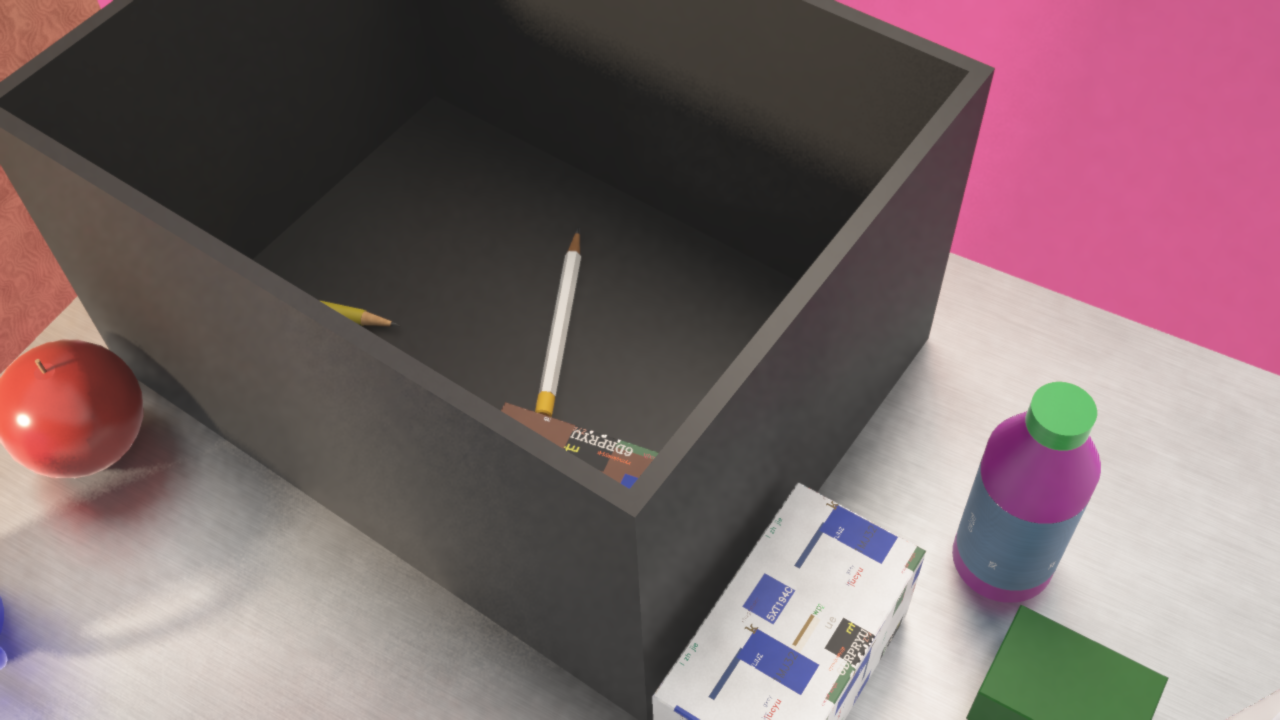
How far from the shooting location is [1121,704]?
0.660 metres

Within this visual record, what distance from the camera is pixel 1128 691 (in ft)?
2.176

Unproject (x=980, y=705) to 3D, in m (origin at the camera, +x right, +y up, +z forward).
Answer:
(0.169, -0.172, 0.674)

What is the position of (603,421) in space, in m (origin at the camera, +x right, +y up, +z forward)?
(-0.022, -0.036, 0.803)

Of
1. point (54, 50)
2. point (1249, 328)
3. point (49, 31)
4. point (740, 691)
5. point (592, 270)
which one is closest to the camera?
point (740, 691)

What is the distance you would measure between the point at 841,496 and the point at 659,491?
0.268 meters

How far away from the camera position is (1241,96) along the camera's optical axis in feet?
5.930

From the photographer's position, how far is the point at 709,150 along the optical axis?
821mm

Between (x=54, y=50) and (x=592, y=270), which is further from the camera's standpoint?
(x=592, y=270)

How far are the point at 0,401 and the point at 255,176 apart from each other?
0.667 ft

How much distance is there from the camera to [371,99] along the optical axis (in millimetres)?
908

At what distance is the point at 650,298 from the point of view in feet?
2.807

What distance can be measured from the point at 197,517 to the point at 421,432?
24.7cm

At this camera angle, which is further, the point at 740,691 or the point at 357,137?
the point at 357,137

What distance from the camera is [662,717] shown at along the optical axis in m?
0.642

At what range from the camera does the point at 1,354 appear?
125.5cm

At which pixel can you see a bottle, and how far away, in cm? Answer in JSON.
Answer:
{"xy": [1029, 495], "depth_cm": 64.7}

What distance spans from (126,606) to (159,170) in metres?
0.246
